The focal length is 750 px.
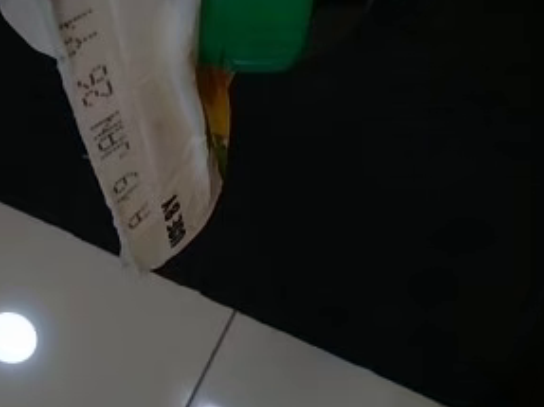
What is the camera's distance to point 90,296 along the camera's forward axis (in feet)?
2.27

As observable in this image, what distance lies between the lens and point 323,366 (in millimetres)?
745

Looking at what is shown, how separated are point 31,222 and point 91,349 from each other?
135mm

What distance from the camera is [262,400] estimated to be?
742 mm

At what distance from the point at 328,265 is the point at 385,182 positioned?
0.10m

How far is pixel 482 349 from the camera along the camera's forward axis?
0.77 m

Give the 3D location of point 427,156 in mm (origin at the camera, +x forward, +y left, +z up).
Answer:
(720, -140, 45)

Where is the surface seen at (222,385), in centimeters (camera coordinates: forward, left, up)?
(73.3, 4.9, -17.3)

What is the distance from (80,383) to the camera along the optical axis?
0.71 m

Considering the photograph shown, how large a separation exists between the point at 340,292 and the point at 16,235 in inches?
12.25

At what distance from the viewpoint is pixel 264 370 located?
736 mm

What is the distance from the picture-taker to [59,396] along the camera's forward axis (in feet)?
2.32

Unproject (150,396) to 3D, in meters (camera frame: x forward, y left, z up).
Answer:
(0.724, 0.117, -0.185)

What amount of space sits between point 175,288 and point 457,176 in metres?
0.28

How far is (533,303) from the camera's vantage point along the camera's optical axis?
2.515ft

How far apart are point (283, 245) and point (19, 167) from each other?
0.26m

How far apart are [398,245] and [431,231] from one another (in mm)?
32

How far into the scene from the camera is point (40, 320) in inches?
27.14
